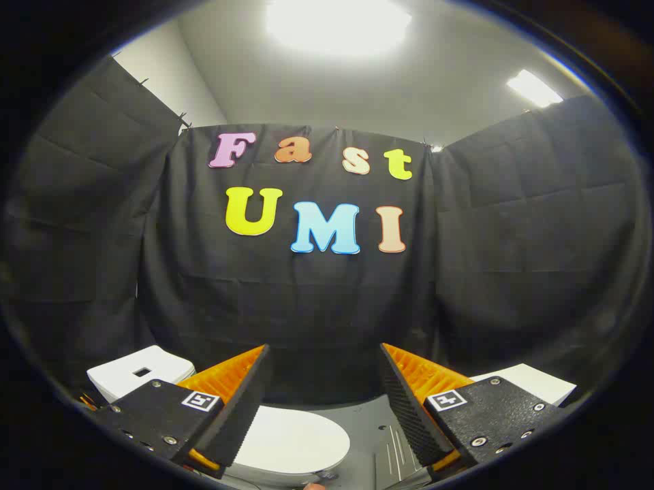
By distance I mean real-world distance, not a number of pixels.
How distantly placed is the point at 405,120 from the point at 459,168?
1937mm

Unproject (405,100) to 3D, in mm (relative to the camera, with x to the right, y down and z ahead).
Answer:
(971, -2130, 2131)

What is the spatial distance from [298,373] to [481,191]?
147.8cm

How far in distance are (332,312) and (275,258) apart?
421mm

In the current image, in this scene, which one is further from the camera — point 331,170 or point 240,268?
point 331,170

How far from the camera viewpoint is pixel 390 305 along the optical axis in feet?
3.664

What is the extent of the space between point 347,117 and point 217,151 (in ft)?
7.055

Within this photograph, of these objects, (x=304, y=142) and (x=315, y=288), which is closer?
(x=315, y=288)

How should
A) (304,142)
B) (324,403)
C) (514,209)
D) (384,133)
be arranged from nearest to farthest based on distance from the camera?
1. (514,209)
2. (324,403)
3. (304,142)
4. (384,133)

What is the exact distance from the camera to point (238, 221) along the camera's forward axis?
113.3 centimetres

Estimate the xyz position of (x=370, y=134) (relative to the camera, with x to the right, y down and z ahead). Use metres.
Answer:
(0.314, -0.944, 1.445)

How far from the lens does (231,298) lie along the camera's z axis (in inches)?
40.32

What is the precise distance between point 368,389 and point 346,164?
157.5 cm

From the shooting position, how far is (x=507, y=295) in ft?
2.231

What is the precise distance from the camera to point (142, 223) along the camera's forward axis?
0.981m

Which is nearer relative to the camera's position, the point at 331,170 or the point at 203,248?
the point at 203,248

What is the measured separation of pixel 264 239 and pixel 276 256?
4.61 inches

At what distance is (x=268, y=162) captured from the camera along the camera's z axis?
1.275 metres

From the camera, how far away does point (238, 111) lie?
104.19 inches

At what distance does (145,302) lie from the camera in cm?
91.9

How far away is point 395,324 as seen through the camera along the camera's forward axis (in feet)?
3.637

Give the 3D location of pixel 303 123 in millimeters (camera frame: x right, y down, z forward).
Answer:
(-184, -1079, 1480)

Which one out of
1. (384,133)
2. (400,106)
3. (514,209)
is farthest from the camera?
(400,106)
